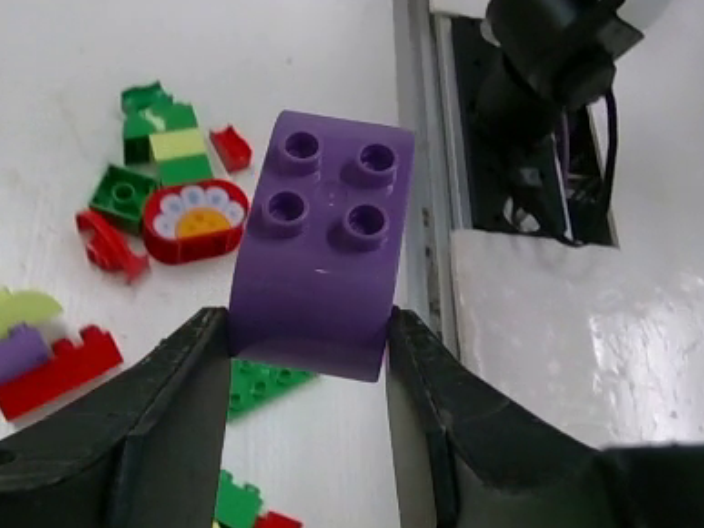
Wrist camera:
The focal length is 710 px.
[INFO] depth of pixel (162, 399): 9.5 centimeters.
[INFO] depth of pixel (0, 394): 34.7 centimeters.
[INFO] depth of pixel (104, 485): 6.9 centimeters.
